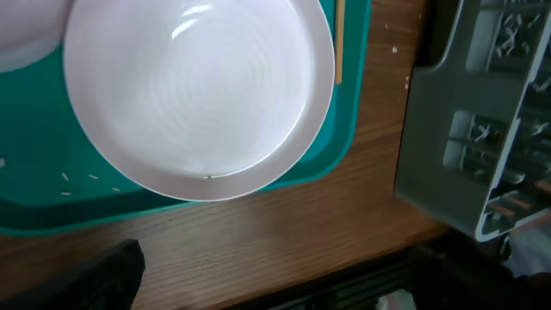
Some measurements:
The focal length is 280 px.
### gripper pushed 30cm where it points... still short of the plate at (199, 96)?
nope

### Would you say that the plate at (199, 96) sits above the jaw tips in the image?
yep

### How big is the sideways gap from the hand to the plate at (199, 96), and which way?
left: 5.8cm

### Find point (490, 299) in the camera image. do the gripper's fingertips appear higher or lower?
higher

